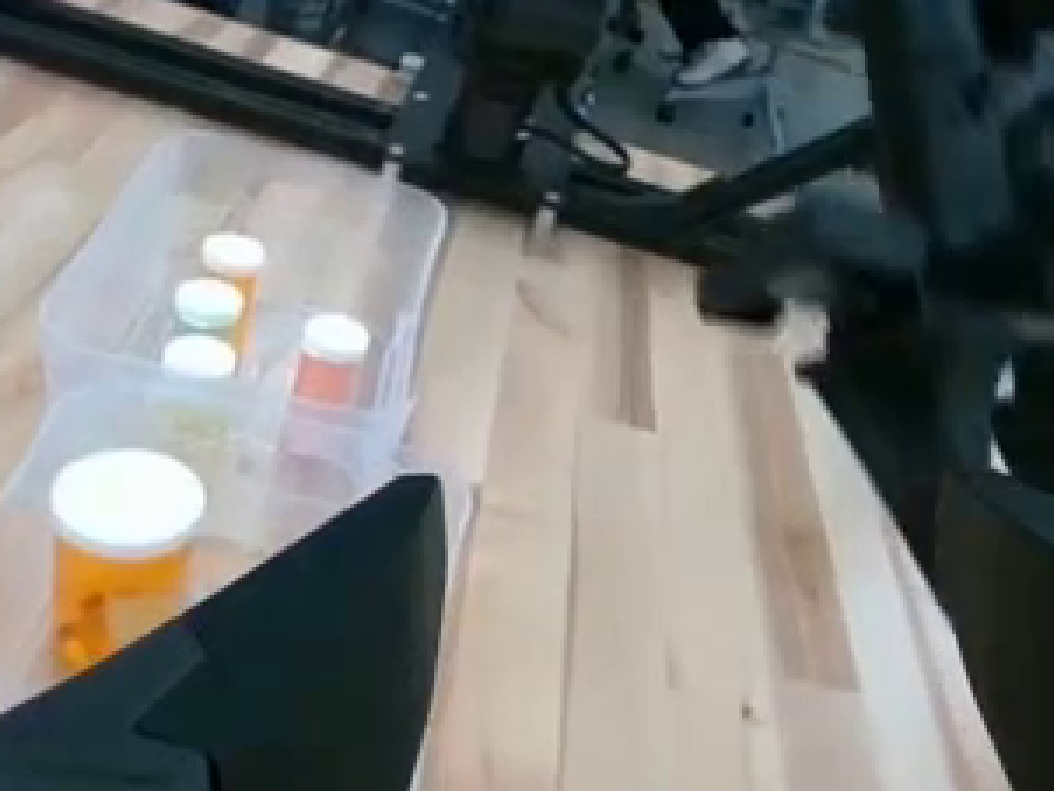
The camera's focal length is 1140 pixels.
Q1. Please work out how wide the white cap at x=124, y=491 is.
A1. Around 0.045 m, I'd say.

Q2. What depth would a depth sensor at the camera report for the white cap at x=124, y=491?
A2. Somewhere near 0.355 m.

